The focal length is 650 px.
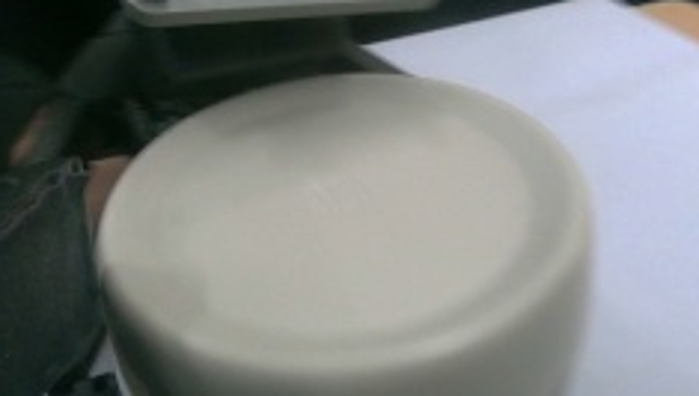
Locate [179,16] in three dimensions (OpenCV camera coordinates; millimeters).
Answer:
(-29, -32, 110)

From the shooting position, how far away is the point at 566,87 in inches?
18.52

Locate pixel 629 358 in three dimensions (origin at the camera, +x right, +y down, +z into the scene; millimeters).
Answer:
(121, 69, 285)

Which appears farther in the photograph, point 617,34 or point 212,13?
point 617,34

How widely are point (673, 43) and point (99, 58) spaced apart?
496 millimetres

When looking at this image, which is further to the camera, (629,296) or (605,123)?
(605,123)

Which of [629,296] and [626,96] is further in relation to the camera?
[626,96]

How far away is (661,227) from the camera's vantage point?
347 mm

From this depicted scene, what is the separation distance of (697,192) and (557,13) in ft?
0.87

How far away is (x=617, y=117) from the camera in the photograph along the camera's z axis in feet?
1.43

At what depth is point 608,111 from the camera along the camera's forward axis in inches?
17.46

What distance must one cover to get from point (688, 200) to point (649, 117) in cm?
9.1

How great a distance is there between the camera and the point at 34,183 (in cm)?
7.8

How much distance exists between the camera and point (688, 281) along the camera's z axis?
12.44 inches

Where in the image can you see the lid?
(346, 242)

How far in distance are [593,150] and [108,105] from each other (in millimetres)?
334

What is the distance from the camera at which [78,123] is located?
149mm

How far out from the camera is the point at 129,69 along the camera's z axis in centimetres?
15.1
